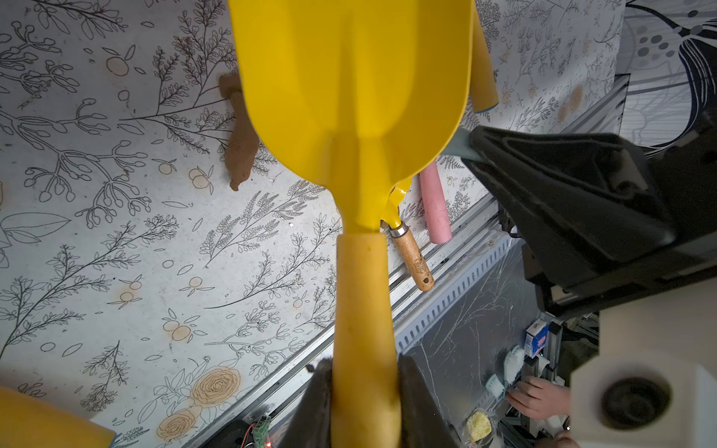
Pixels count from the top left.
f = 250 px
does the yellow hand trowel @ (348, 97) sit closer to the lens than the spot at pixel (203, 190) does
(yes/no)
Yes.
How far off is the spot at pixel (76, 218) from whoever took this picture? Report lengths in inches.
Approximately 6 inches.
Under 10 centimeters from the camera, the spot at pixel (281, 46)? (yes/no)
Yes.
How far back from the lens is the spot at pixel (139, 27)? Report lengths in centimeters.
Approximately 14 centimeters.
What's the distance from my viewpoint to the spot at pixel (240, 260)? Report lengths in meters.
Approximately 0.21 meters.
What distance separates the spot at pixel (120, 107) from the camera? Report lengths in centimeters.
Approximately 15 centimeters.
